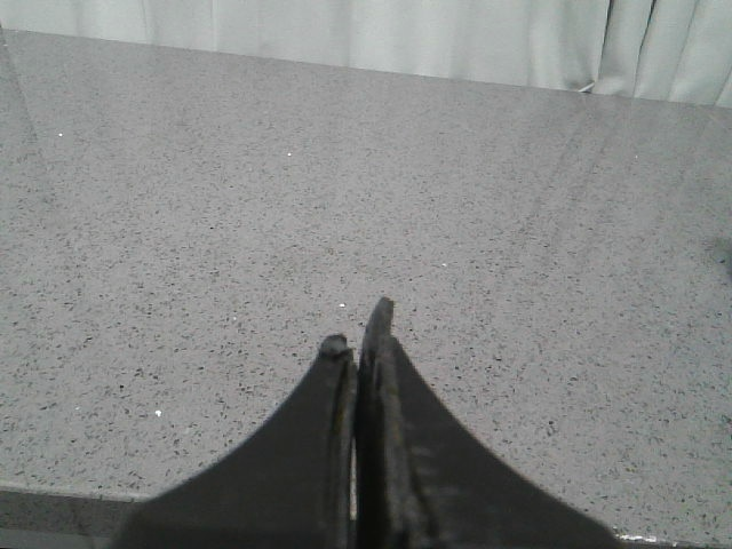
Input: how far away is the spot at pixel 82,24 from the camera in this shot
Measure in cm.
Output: 77.7 cm
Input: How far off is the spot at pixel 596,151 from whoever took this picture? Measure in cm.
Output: 63.5 cm
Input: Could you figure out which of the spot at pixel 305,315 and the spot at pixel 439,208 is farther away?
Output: the spot at pixel 439,208
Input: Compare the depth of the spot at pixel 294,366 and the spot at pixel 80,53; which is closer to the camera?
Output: the spot at pixel 294,366
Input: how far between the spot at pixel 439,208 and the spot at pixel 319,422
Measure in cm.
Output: 43.2 cm
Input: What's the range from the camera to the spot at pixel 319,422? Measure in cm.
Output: 8.3 cm
